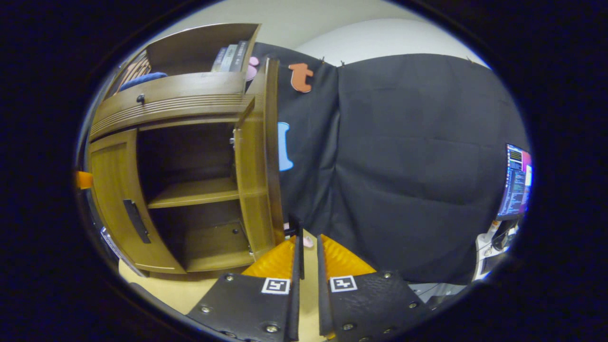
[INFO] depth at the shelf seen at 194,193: 36 centimeters
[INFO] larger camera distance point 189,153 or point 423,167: point 423,167
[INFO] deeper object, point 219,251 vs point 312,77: point 312,77
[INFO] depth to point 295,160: 88 centimeters
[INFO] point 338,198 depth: 113 centimeters
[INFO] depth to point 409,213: 68 centimeters
